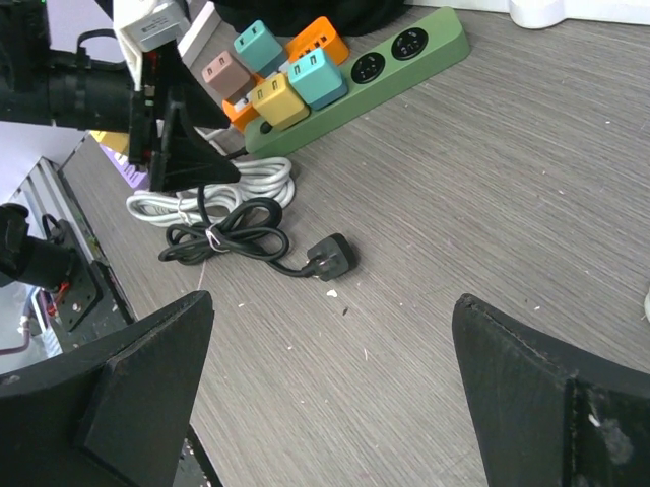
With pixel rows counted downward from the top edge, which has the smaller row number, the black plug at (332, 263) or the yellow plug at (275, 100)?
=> the yellow plug
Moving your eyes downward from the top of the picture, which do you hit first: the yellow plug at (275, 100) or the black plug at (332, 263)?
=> the yellow plug
